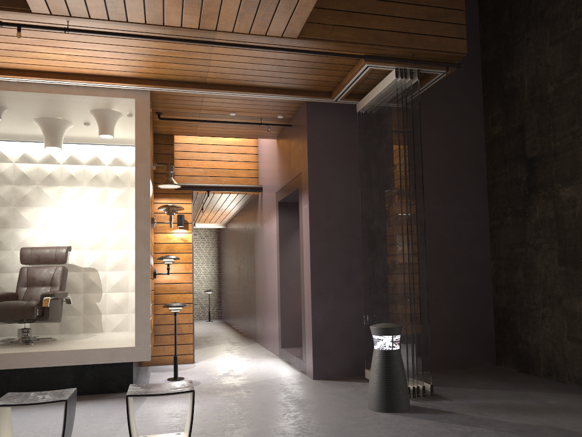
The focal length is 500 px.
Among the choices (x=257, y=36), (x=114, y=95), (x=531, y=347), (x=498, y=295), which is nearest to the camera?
(x=257, y=36)

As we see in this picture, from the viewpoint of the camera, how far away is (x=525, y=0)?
17.9 ft

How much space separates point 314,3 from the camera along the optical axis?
3.64 meters

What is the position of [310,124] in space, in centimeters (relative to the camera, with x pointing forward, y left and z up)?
(563, -22, 133)

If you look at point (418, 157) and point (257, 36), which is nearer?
point (257, 36)

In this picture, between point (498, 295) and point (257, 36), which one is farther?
point (498, 295)

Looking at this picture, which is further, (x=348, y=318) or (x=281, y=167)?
(x=281, y=167)

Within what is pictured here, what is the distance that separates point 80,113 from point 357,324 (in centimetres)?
379

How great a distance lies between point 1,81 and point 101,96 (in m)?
0.89

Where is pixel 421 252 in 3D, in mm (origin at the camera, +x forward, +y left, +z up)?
(4620, -1197, -79)

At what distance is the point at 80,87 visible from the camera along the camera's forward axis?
492 centimetres

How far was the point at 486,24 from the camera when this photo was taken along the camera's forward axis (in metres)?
6.11

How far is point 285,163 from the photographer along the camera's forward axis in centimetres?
661

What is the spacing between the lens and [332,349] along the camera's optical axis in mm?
5496

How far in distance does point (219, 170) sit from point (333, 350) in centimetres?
406

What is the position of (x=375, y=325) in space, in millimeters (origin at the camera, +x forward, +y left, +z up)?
(4191, -707, -682)

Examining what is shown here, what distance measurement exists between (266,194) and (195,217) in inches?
151

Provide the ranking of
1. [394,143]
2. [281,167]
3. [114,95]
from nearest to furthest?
1. [394,143]
2. [114,95]
3. [281,167]

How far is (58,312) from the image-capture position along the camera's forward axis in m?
5.54

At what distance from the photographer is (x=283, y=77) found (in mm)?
4947

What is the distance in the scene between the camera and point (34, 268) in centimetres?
585

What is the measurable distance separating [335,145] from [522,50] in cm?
227

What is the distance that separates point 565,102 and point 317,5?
263 cm
